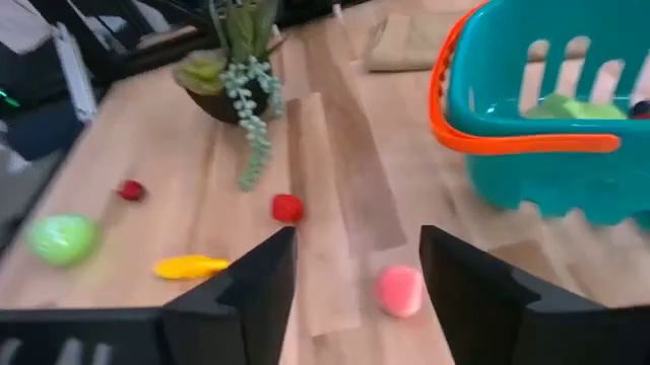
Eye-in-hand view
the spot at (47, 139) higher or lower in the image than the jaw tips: higher
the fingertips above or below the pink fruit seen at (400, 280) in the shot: above
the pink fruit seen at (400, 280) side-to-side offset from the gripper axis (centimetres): 3 to the right
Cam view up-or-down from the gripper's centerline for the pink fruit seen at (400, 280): down
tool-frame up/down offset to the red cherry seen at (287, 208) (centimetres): 6 down
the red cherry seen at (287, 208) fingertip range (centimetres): 17
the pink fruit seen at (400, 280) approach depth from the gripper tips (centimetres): 7
